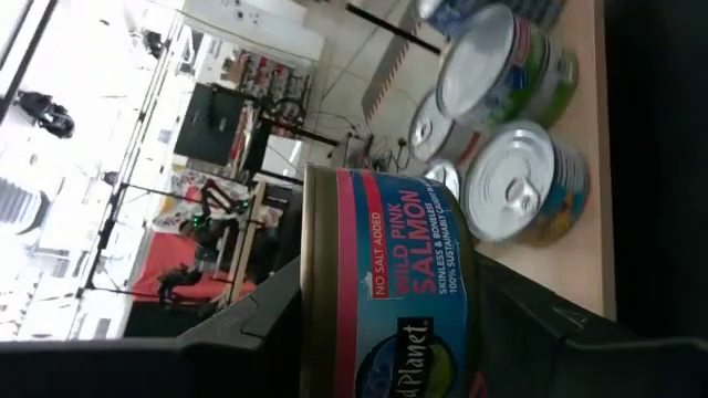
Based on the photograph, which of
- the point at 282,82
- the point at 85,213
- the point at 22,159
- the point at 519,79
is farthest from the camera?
the point at 282,82

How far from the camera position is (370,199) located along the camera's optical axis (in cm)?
9.4

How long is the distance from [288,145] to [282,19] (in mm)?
2677

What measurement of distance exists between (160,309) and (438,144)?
4.385m

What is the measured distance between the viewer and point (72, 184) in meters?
3.653

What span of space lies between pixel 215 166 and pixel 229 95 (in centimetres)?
61.0

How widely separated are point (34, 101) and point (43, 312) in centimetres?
203.9

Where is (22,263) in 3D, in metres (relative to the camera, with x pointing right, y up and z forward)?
(-3.237, -0.595, 3.435)

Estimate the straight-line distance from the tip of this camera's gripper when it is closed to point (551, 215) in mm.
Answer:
156

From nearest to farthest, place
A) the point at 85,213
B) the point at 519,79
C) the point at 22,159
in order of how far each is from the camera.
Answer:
the point at 519,79 < the point at 22,159 < the point at 85,213

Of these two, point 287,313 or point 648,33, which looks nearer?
point 287,313

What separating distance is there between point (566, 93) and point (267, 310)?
10.48 inches

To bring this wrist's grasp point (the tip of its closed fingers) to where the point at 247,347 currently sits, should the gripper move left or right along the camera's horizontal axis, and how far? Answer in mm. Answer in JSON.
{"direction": "left", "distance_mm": 28}

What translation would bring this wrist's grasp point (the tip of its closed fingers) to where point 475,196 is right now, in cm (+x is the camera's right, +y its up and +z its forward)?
(8.2, 2.4, 16.9)

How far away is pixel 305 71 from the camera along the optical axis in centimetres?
571.0

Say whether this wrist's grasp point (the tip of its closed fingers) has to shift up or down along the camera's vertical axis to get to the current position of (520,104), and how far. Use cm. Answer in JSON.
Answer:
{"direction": "up", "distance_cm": 8.7}

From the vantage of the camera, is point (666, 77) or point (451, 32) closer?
point (666, 77)

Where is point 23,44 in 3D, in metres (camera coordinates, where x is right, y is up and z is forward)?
(-2.064, 0.976, 2.203)

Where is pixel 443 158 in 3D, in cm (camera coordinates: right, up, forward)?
(8.4, 4.3, 35.0)

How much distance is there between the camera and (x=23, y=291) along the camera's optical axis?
134.90 inches

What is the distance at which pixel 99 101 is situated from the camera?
3.827m

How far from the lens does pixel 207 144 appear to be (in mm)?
2962

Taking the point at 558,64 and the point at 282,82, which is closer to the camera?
the point at 558,64

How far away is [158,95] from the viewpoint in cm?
434.0

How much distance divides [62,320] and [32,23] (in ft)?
9.265

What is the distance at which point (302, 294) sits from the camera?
8.1cm

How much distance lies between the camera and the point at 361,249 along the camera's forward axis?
8.4cm
